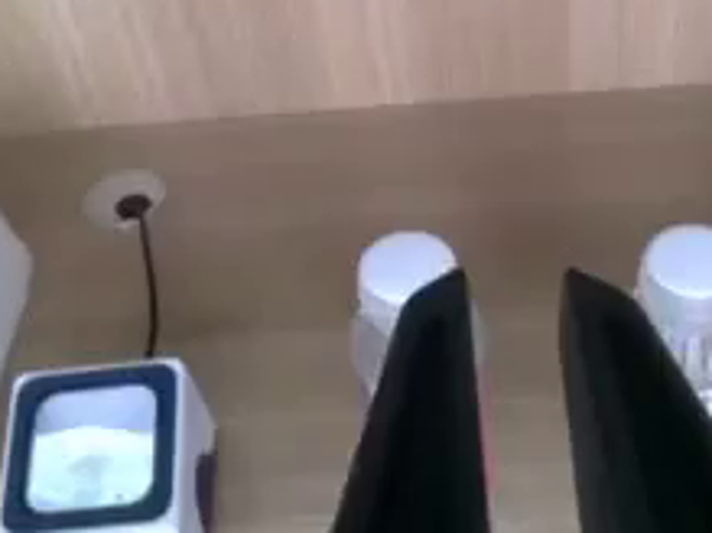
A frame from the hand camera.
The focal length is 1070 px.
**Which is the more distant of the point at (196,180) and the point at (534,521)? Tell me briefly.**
The point at (196,180), by depth.

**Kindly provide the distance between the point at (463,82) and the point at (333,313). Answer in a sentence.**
That's roughly 205 millimeters.

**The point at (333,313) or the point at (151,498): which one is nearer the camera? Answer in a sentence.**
That would be the point at (151,498).

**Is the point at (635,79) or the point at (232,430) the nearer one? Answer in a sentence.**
It looks like the point at (232,430) is nearer.

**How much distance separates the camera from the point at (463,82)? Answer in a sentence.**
I'd say 759 millimeters.

